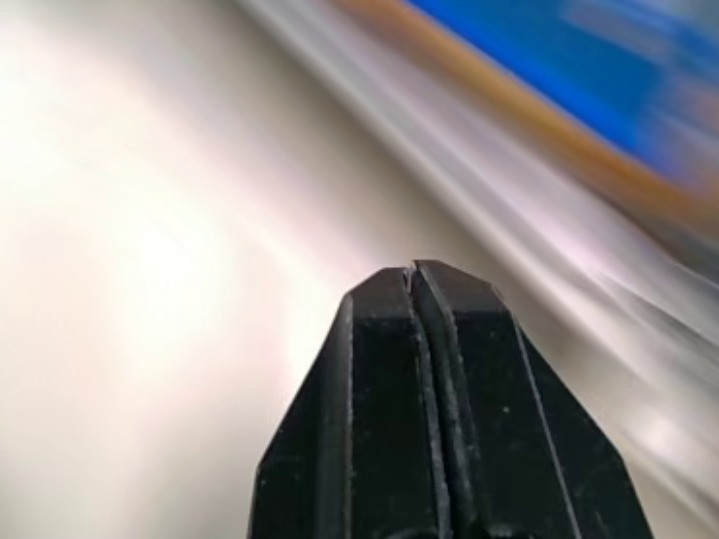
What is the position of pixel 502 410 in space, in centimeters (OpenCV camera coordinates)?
(1.2, 1.2, 6.6)

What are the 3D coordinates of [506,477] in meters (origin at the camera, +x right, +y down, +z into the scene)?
(0.012, 0.016, 0.061)

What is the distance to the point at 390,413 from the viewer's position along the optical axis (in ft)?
0.217

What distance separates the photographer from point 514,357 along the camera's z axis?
2.79 inches

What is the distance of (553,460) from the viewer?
2.47 inches

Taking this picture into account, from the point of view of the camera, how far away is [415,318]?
77mm

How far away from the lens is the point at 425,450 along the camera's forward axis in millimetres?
64

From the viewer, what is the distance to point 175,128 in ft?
0.680

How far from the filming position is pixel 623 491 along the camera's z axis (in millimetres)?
62

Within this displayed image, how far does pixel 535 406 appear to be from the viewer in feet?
0.219

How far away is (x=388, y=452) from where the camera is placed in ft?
0.208

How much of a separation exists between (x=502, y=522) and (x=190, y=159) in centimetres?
16.0

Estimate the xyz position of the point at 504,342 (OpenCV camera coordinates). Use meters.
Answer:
(0.014, 0.007, 0.073)
